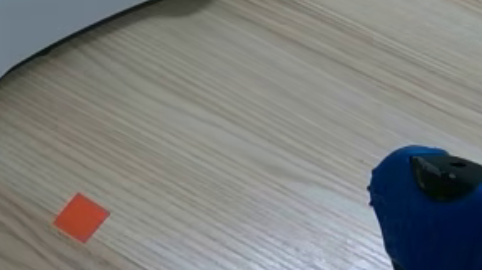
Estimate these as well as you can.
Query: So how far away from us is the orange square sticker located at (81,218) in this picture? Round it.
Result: 30 centimetres
